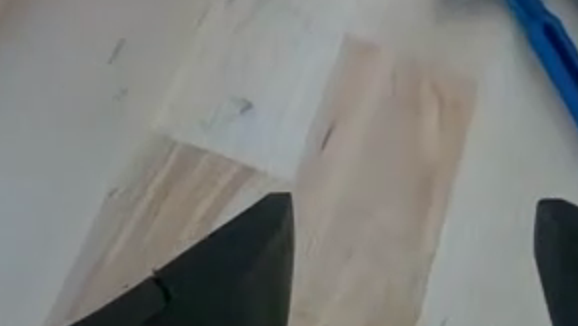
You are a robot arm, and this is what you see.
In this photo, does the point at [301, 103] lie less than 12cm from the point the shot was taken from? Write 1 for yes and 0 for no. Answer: 0
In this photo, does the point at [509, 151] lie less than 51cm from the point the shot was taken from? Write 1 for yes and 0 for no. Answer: 1
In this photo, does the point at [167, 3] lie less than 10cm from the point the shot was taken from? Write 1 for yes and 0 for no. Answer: 0
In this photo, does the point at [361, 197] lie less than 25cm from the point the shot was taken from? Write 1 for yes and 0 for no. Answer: 1
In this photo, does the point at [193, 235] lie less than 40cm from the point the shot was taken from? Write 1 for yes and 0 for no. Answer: 1
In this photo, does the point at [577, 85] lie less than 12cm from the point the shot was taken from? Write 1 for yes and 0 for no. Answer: 0
